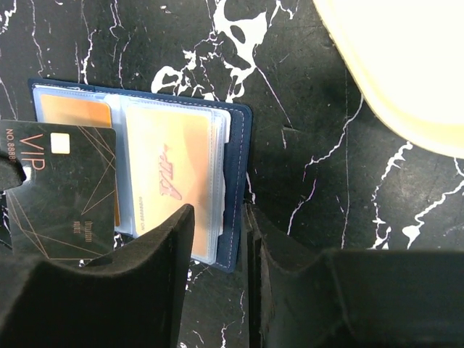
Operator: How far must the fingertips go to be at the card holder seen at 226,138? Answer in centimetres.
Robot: 3.8 centimetres
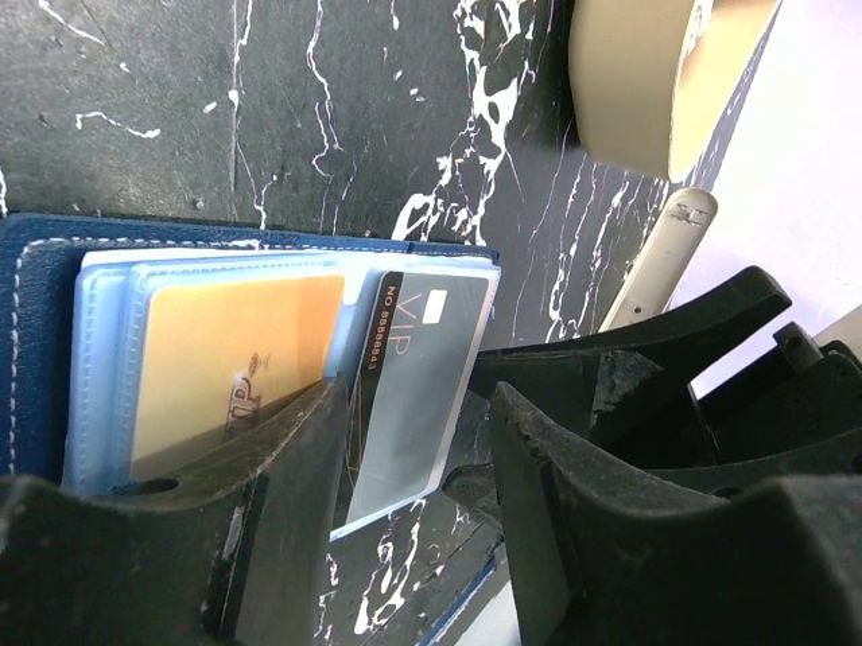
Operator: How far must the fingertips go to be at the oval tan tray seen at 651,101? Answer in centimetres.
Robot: 12.7 centimetres
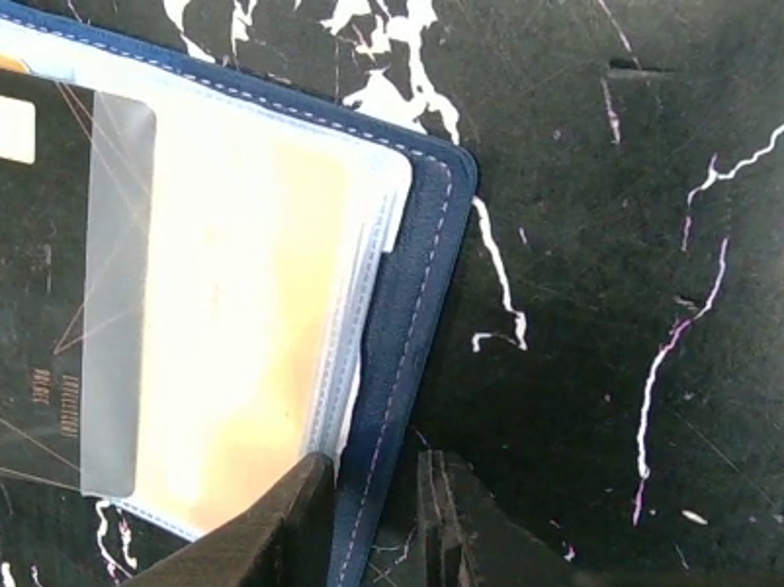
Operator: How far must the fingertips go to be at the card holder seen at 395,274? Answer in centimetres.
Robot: 3.8 centimetres
